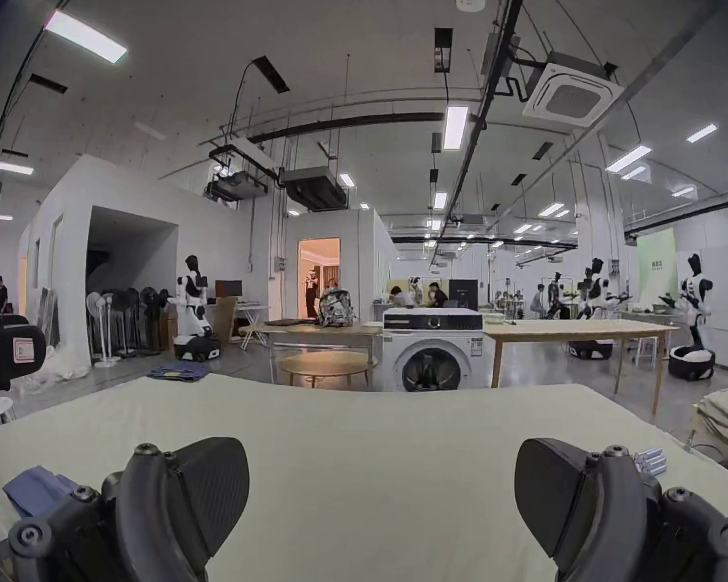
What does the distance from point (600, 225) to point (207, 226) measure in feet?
29.45

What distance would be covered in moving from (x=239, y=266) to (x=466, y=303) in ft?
20.27

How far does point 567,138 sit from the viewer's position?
5138 millimetres

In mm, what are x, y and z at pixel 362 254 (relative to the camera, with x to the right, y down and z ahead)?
(-33, -892, 6681)

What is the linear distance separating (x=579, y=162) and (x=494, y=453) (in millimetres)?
7655

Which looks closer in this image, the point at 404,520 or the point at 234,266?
the point at 404,520

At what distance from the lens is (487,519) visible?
0.33 metres

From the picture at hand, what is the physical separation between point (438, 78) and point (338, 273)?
5.02 meters

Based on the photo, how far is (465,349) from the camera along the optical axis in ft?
4.78

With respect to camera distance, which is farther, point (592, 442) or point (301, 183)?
point (301, 183)

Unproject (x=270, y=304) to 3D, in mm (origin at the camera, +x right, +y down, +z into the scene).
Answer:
(-2258, 305, 6327)

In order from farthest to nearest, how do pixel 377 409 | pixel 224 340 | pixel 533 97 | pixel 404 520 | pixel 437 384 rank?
1. pixel 224 340
2. pixel 533 97
3. pixel 437 384
4. pixel 377 409
5. pixel 404 520

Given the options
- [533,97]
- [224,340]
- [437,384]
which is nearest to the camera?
[437,384]

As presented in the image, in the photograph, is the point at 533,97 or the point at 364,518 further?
the point at 533,97

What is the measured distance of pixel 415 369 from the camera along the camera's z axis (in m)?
1.55

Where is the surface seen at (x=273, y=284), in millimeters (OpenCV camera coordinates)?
(-2218, -190, 6483)

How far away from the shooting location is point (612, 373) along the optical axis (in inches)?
93.56

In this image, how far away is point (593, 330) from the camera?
1.33 meters

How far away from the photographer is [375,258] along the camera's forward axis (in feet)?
22.49

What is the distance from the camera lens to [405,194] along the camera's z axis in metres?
8.76

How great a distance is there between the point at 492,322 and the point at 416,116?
138.09 inches

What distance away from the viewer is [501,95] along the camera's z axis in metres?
2.78

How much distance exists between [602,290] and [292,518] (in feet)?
15.01
